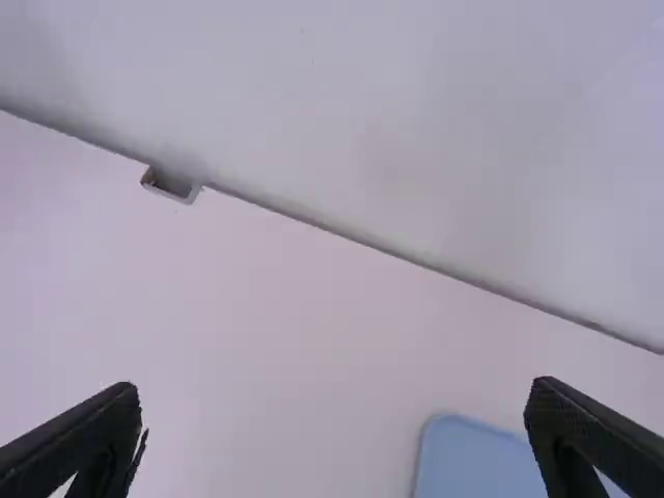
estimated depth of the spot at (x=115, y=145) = 51 cm
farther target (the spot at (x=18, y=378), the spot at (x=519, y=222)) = The spot at (x=519, y=222)
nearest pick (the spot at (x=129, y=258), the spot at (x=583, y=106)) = The spot at (x=583, y=106)
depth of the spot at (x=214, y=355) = 41 cm
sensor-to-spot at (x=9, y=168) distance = 44 cm
